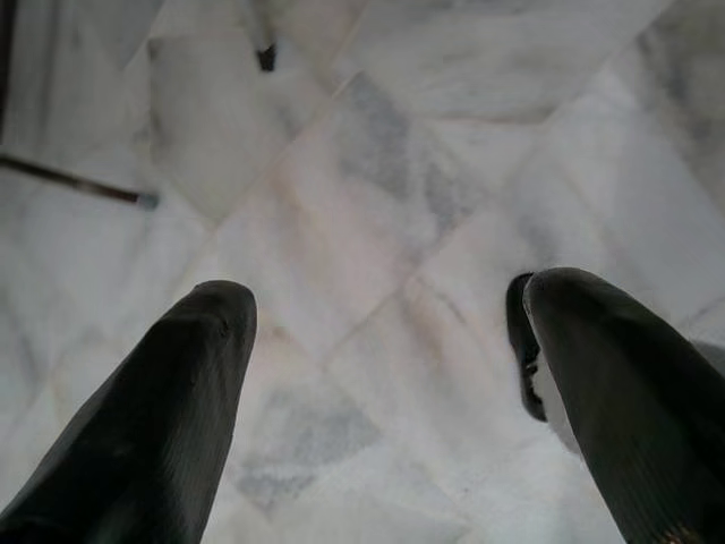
(1) How far does pixel 367,203 lie from the point of view of this shot? (in centimeters) Leave out the unit.
Solution: 65.4
(2) For this image, is the camera closer to pixel 215,205 or not, when compared with pixel 42,103? Write 1 for yes and 0 for no.
Solution: 1
(3) How far from the camera would you say pixel 253,138 is? (in centimeters) Leave out the unit.
Solution: 70.2
(4) What's the camera depth reading for pixel 442,203? (in centimeters) Leave out the unit.
Solution: 62.9
(5) Quick one: depth of pixel 543,451? (in centimeters) Leave out the unit.
Solution: 61.3
